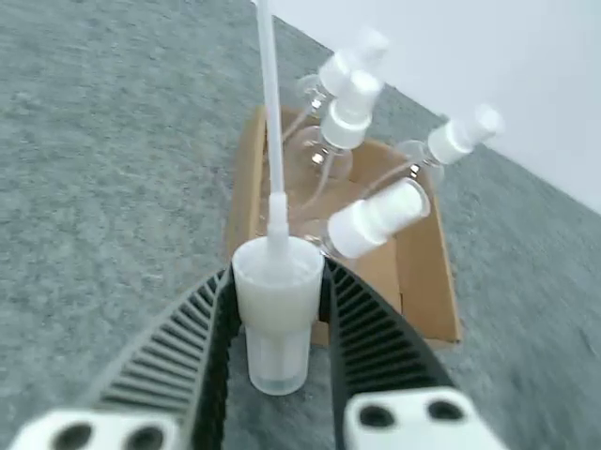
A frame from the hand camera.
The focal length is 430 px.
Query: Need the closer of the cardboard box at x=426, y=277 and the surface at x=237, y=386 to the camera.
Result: Pretty sure it's the surface at x=237, y=386.
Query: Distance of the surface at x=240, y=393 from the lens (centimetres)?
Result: Roughly 23.5 centimetres.
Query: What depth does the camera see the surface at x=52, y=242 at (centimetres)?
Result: About 22.3 centimetres.
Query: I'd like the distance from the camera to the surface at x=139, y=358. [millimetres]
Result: Around 90 millimetres.
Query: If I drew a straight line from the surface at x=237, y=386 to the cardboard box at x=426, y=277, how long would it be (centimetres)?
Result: ~15.4 centimetres
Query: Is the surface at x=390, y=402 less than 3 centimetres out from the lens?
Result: no
